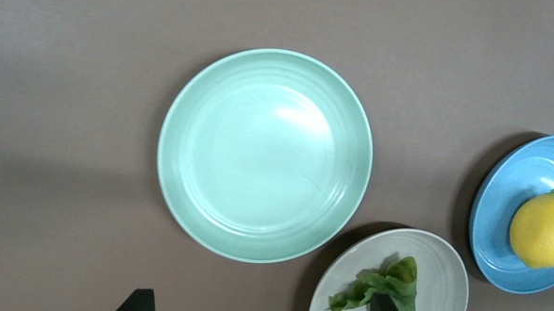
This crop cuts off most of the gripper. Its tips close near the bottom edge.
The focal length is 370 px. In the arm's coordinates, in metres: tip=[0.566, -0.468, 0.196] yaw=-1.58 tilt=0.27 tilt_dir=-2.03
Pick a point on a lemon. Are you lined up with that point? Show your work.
Lemon: at (545, 228)
Where the gripper would land: (224, 197)
Error right in the picture ~ 0.341 m
Error up in the picture ~ -0.053 m
Picture right, in the arm's axes = (cos(yaw), sin(yaw)) = (cos(-1.58), sin(-1.58)) = (-0.009, -1.000)
Picture up, in the arm's axes = (-sin(yaw), cos(yaw)) = (1.000, -0.009)
Move = error right * picture right + error up * picture up = 0.341 * (-0.009, -1.000) + (-0.053) * (1.000, -0.009) = (-0.056, -0.341) m
Goal = tip + move = (0.566, -0.468) + (-0.056, -0.341) = (0.510, -0.809) m
Distance to move = sqrt((-0.056)**2 + (-0.341)**2) = 0.346 m
Lined up (within 0.02 m)? 0.346 >= 0.02, so no
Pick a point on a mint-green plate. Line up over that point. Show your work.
Mint-green plate: at (265, 148)
Where the gripper would land: (224, 197)
Error right in the picture ~ 0.042 m
Error up in the picture ~ 0.045 m
Picture right, in the arm's axes = (cos(yaw), sin(yaw)) = (cos(-1.58), sin(-1.58)) = (-0.009, -1.000)
Picture up, in the arm's axes = (-sin(yaw), cos(yaw)) = (1.000, -0.009)
Move = error right * picture right + error up * picture up = 0.042 * (-0.009, -1.000) + 0.045 * (1.000, -0.009) = (0.045, -0.042) m
Goal = tip + move = (0.566, -0.468) + (0.045, -0.042) = (0.611, -0.510) m
Distance to move = sqrt(0.045**2 + (-0.042)**2) = 0.062 m
Lined up to begin with (within 0.02 m)? 0.062 >= 0.02, so no
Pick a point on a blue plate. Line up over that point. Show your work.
Blue plate: at (548, 163)
Where the gripper would land: (224, 197)
Error right in the picture ~ 0.387 m
Error up in the picture ~ 0.009 m
Picture right, in the arm's axes = (cos(yaw), sin(yaw)) = (cos(-1.58), sin(-1.58)) = (-0.009, -1.000)
Picture up, in the arm's axes = (-sin(yaw), cos(yaw)) = (1.000, -0.009)
Move = error right * picture right + error up * picture up = 0.387 * (-0.009, -1.000) + 0.009 * (1.000, -0.009) = (0.006, -0.387) m
Goal = tip + move = (0.566, -0.468) + (0.006, -0.387) = (0.572, -0.855) m
Distance to move = sqrt(0.006**2 + (-0.387)**2) = 0.387 m
Lined up to begin with (within 0.02 m)? 0.387 >= 0.02, so no
